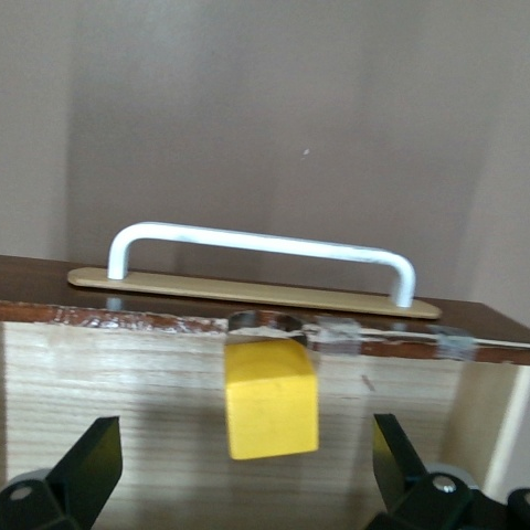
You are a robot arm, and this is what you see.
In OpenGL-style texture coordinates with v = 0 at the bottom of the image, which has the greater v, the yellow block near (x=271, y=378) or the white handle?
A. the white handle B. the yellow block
A. the white handle
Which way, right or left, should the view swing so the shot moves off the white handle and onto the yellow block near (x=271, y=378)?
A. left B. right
B. right
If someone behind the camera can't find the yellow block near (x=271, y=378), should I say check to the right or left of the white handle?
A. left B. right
B. right
